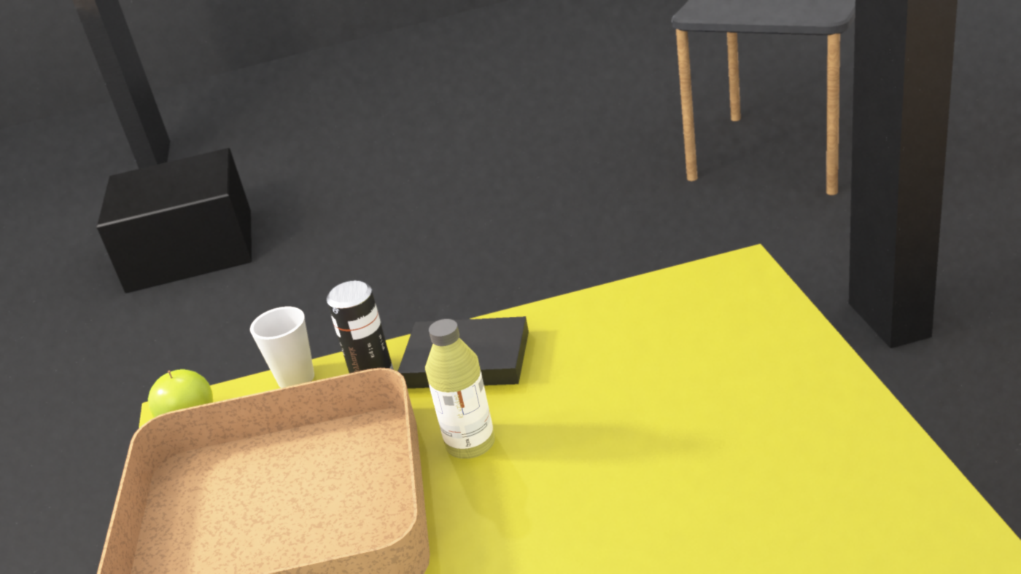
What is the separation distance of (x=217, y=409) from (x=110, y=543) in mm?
208

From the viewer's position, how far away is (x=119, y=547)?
1062 mm

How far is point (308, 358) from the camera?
50.99 inches

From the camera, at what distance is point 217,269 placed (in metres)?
2.873

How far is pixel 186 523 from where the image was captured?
1128mm

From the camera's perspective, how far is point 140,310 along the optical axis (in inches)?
108.89

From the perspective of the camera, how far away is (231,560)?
3.513 feet

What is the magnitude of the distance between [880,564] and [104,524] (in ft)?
5.355

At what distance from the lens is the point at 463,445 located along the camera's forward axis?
44.76 inches

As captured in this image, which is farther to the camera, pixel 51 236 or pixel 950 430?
pixel 51 236

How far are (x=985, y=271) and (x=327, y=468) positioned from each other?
1729 mm

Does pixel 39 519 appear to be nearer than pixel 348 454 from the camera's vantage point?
No

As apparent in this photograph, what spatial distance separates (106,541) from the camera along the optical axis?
1038 mm

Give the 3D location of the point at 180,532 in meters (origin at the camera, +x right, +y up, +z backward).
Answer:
(-0.352, -0.262, -1.117)

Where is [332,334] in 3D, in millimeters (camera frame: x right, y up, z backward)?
(-430, -115, -2527)

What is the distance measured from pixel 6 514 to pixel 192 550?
4.259 ft

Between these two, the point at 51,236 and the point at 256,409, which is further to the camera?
the point at 51,236

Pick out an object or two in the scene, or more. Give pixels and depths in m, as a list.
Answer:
- can (359, 327): 1.217 m
